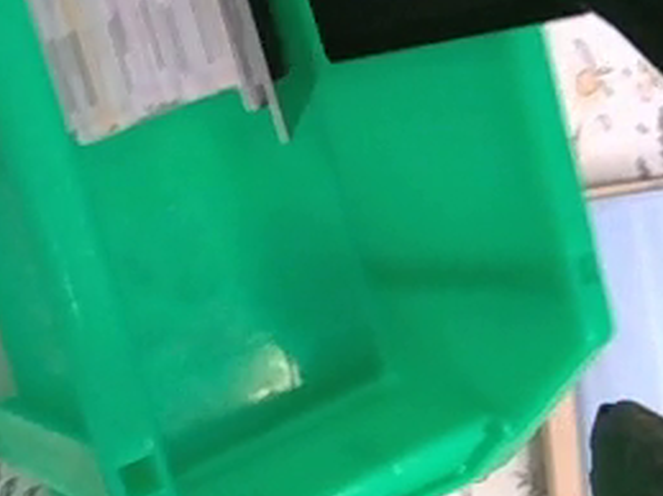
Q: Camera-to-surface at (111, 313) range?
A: 0.181 m, roughly.
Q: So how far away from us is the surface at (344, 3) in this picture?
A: I'd say 0.232 m.
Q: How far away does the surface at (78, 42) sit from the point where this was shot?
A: Close to 0.188 m.
